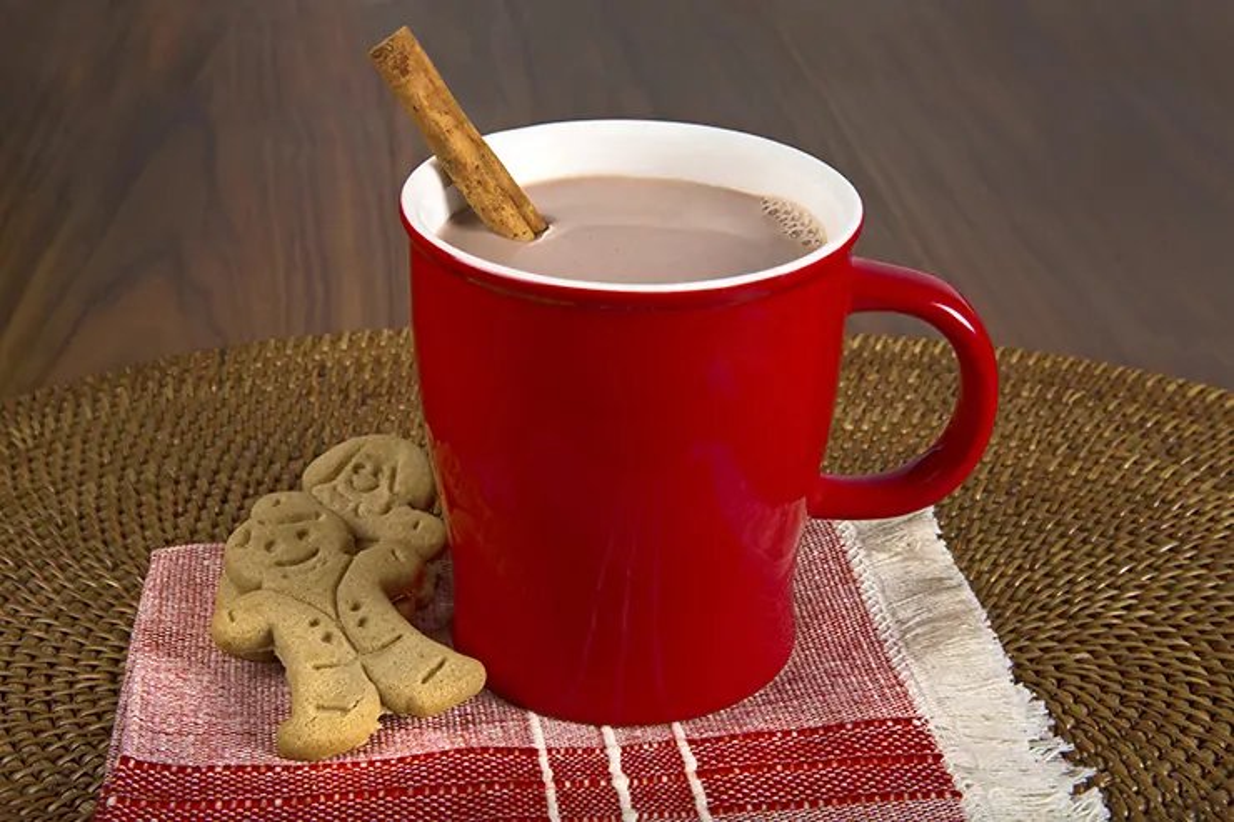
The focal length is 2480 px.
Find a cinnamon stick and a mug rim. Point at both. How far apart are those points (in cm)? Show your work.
Cinnamon stick: pixel (456, 139), depth ≈ 47.3 cm
Mug rim: pixel (646, 135), depth ≈ 50.1 cm
Difference across the image ≈ 3.7 cm
Depth difference = 50.1 - 47.3 = 2.8 cm
Total distance = √(difference across the image² + depth difference²) = √(3.7² + 2.8²) = 4.6 cm
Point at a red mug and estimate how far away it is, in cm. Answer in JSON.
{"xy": [652, 431], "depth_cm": 45.0}
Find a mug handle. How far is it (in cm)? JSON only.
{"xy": [964, 416], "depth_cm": 49.1}
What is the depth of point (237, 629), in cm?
48.4
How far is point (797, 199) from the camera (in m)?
0.49
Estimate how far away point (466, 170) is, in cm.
47.2
